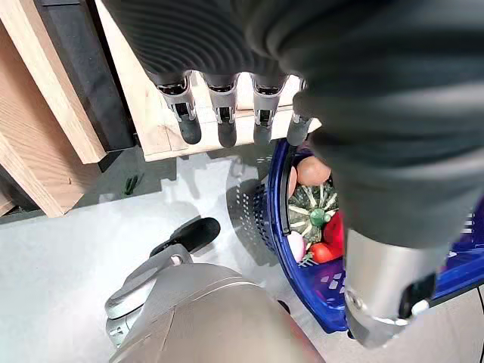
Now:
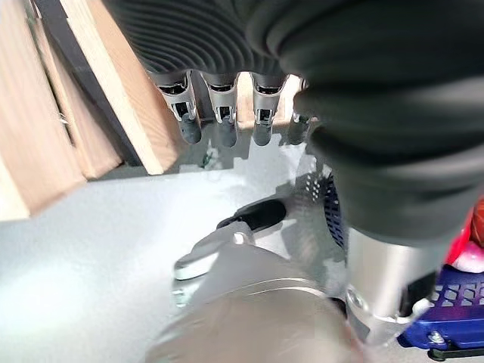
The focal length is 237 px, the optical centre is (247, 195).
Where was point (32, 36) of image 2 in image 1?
out of view
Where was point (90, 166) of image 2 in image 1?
out of view
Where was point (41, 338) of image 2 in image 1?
out of view
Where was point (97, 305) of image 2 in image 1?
out of view
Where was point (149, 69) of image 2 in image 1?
on the gripper
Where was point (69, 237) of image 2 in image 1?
out of view
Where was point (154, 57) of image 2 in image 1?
on the gripper
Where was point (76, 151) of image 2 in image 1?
out of view
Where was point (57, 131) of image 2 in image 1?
out of view
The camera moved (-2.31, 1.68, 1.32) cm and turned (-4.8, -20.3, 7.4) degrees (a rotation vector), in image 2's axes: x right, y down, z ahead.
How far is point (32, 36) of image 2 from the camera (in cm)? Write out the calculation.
In image 1: out of view, so can't triangulate
Depth by eye: about 16.0 cm
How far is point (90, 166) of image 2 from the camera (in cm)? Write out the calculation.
In image 1: out of view, so can't triangulate
Depth by eye: about 20.2 cm
